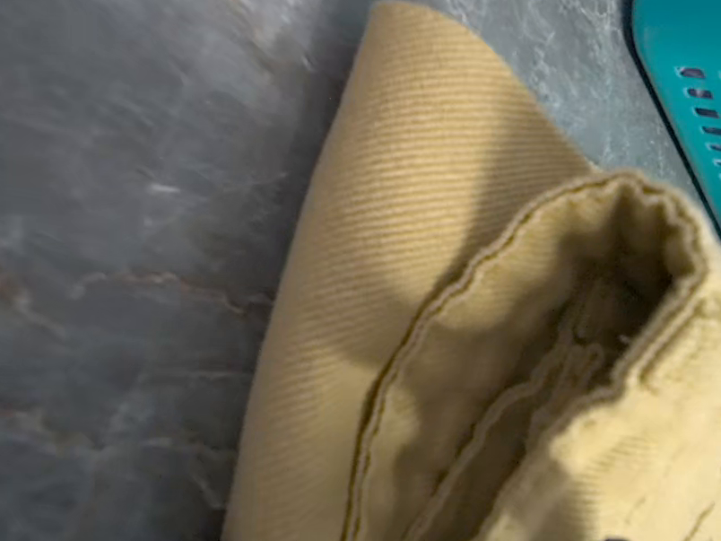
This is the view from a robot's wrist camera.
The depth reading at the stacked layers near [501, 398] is 10.2 centimetres.
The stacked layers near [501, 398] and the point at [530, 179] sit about 3.5 centimetres from each other.
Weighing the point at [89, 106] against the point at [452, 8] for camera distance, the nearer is the point at [89, 106].
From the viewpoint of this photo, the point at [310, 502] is 8.8 centimetres away.
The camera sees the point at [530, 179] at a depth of 10.1 centimetres.
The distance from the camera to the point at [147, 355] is 9.0 centimetres.
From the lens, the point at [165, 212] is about 8.8 centimetres away.
